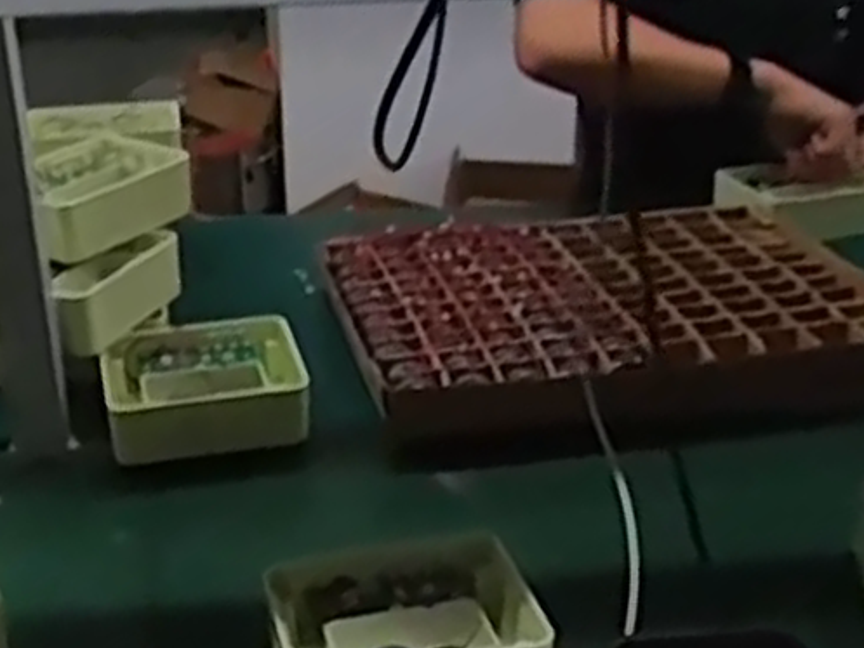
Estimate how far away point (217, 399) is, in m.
0.917
